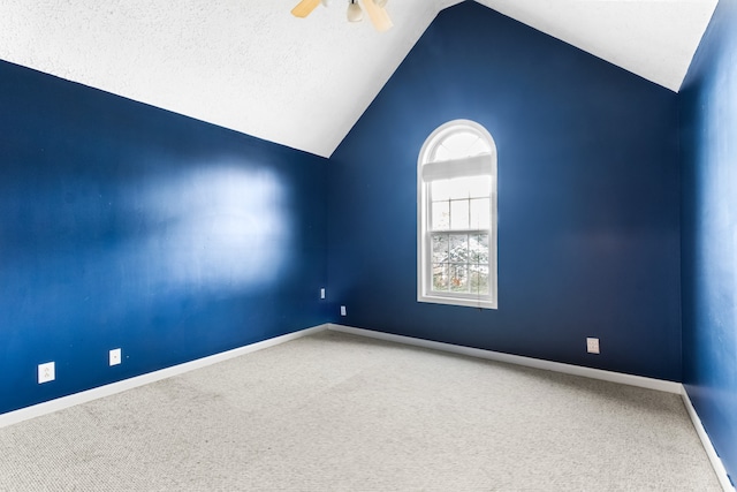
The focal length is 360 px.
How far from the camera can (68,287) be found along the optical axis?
2.56 metres

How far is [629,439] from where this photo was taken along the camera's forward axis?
2061 mm

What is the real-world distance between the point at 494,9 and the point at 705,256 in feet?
9.17

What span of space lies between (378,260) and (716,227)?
119 inches

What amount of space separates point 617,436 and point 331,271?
3.38m

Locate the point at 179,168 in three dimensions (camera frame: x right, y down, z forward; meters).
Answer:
(-1.69, -0.69, 3.22)

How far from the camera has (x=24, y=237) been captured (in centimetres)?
237

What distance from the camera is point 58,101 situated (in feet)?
8.29

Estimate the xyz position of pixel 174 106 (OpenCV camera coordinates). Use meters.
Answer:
(-1.69, -1.21, 3.14)

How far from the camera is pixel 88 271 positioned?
2658 millimetres

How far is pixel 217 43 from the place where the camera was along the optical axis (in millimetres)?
2818

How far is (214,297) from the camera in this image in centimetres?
350

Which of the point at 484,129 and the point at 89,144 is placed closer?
the point at 89,144

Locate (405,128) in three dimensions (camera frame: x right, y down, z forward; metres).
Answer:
(0.42, -1.33, 4.08)

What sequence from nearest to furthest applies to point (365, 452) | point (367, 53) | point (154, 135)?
point (365, 452), point (154, 135), point (367, 53)

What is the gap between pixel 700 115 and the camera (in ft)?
6.72

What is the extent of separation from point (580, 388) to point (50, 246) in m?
3.98

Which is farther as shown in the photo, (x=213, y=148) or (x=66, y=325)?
(x=213, y=148)

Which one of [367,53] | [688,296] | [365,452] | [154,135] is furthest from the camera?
[367,53]

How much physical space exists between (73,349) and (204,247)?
4.07 ft

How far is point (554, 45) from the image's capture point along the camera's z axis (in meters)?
3.15

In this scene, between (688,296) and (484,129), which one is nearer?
(688,296)

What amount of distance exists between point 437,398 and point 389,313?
1657 mm
